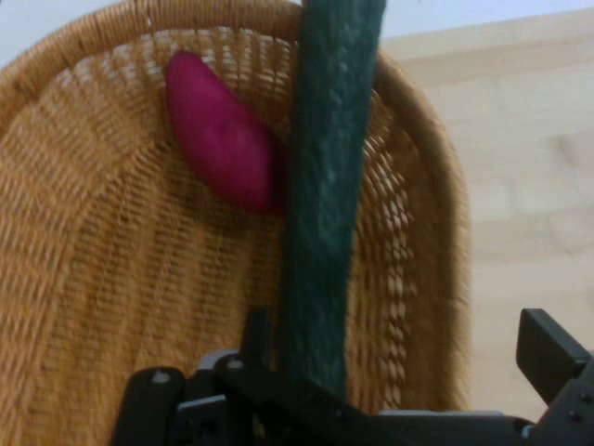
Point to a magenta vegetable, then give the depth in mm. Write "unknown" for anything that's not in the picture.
(224, 139), 304 mm

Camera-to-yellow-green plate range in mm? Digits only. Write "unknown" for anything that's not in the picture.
unknown

